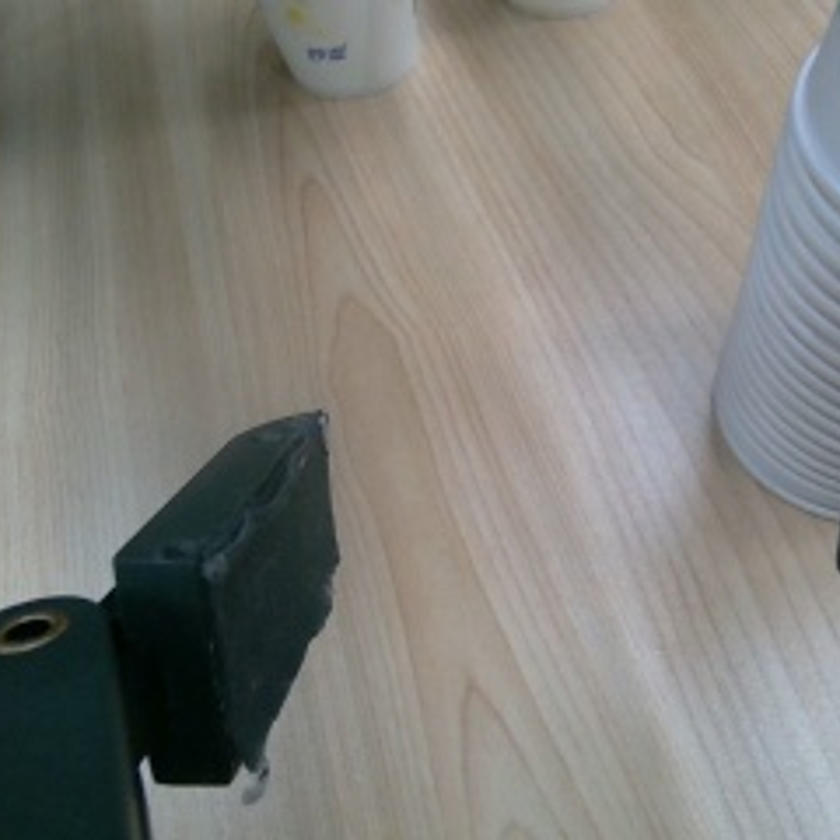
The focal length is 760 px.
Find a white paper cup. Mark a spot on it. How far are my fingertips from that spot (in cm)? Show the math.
Where the fingertips would meet: pixel (586, 463), depth ≈ 11.2 cm
White paper cup: pixel (344, 40), depth ≈ 27.9 cm
Ahead = object depth - fingertip depth = 27.9 - 11.2 = 16.7 cm
Right of the fingertips ≈ -7.6 cm
Down from the fingertips ≈ -14.6 cm
Straight-line distance = √(ahead² + right² + down²) = √(16.7² + (-7.6)² + (-14.6)²) = 23.4 cm
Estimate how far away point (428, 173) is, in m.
0.27
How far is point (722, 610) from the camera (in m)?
0.18
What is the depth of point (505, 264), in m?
0.25
